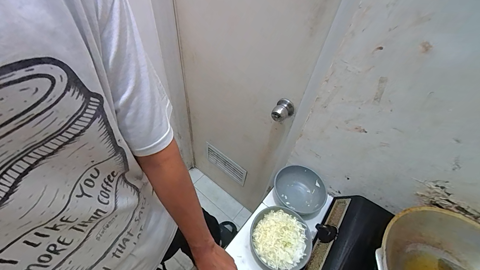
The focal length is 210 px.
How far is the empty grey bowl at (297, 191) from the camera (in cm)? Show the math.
Edge pixels: (273, 193), (327, 193)
Actual size ≈ 17.6 cm
Size in pixels = 327 − 273 = 54 px
Depth = focal length × actual size / size in pixels = 210 × 17.6 / 54 = 68.4 cm
